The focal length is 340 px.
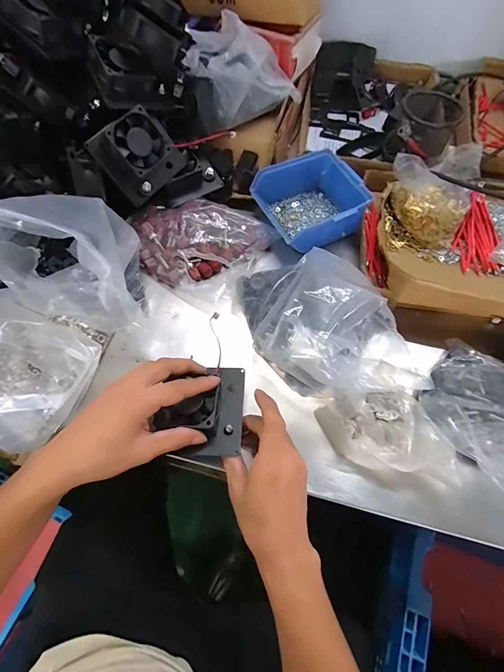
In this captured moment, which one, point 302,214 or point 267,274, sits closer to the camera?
point 267,274

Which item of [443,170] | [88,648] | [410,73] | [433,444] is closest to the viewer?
[433,444]

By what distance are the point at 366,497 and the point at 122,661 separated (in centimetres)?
35.0

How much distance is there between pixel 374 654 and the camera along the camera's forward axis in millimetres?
532

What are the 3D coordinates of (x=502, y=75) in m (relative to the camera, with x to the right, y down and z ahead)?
(0.449, -0.467, 0.608)

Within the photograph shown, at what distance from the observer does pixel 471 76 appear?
2.052ft

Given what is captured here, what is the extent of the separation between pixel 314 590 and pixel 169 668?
25.2 cm

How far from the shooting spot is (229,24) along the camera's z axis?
45.3 centimetres

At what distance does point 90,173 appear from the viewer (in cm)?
42.6

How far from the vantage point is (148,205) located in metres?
0.486

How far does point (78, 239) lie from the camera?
310 mm

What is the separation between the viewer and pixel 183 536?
3.348 feet

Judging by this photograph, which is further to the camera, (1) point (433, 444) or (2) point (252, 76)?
(2) point (252, 76)

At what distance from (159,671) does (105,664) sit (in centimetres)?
6.9

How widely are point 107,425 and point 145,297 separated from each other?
215mm

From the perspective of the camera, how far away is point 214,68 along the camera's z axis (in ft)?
1.462

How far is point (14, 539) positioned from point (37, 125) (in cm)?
44.8

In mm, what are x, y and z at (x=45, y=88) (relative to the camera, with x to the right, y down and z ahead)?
(-243, -291, 399)

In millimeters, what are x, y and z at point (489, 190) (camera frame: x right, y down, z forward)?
(351, -214, 500)

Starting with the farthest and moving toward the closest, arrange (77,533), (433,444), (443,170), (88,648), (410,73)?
(410,73) > (77,533) > (443,170) > (88,648) > (433,444)

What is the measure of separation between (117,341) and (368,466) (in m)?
0.329

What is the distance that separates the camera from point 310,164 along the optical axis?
50.3 cm
